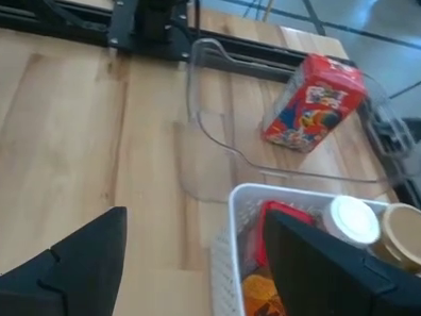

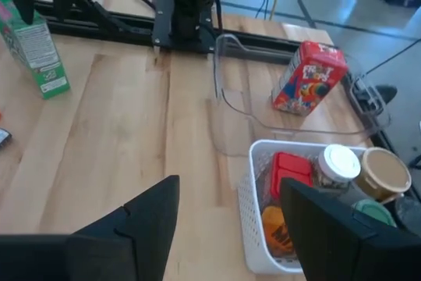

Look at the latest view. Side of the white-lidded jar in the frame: right.
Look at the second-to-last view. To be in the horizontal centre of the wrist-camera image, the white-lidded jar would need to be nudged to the left.
